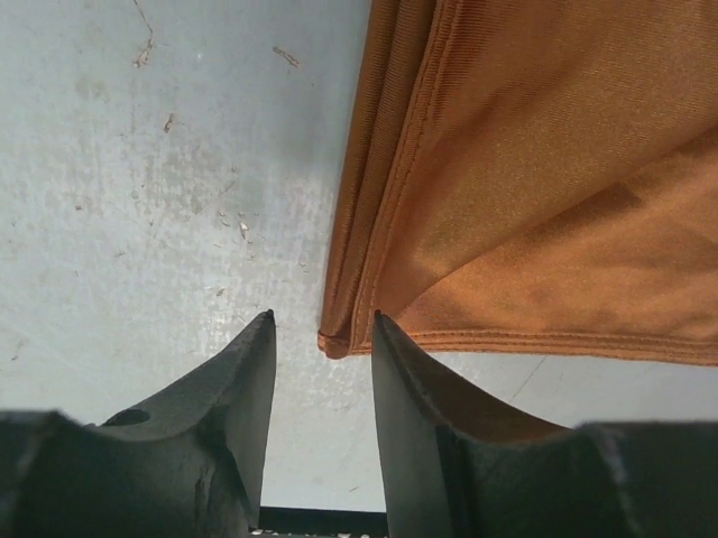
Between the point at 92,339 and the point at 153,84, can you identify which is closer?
the point at 153,84

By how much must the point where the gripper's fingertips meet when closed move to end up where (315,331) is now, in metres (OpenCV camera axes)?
(-0.006, 0.007, 0.037)

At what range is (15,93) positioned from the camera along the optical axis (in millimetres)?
122

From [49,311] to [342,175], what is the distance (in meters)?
0.119

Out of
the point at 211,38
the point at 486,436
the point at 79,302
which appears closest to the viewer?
the point at 486,436

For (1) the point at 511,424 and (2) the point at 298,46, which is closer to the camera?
(1) the point at 511,424

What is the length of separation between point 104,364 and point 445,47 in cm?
17.0

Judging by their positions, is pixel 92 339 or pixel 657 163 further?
pixel 92 339

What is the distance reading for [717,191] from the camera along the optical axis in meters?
0.161

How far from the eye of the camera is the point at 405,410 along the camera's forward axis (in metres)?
0.089

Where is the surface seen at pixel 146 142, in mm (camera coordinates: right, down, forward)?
(-61, -36, 134)

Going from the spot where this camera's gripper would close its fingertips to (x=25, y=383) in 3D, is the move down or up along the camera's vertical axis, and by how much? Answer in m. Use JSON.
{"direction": "down", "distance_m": 0.031}

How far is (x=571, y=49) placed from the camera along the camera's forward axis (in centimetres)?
12.6

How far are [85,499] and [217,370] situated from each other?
61 millimetres

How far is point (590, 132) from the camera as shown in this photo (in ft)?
0.463

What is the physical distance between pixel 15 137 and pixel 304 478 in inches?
8.13

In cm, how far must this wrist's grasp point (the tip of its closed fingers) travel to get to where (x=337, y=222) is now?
3.3

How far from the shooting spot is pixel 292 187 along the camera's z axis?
14.7cm

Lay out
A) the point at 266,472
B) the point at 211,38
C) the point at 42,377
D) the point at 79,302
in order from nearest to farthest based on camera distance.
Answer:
the point at 211,38 → the point at 79,302 → the point at 42,377 → the point at 266,472

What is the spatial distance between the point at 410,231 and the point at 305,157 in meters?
0.040

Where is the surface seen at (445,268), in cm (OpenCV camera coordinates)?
(2.9, 0.0, 16.6)

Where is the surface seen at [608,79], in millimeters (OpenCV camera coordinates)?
(66, -51, 132)

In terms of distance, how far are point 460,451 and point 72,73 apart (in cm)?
12.9

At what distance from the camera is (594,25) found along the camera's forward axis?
0.123 meters

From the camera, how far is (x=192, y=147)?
0.136m

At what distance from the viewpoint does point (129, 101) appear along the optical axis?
0.415 ft

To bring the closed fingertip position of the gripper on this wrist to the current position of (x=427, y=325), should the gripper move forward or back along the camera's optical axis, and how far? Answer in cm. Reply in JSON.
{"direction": "forward", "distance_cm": 3.9}
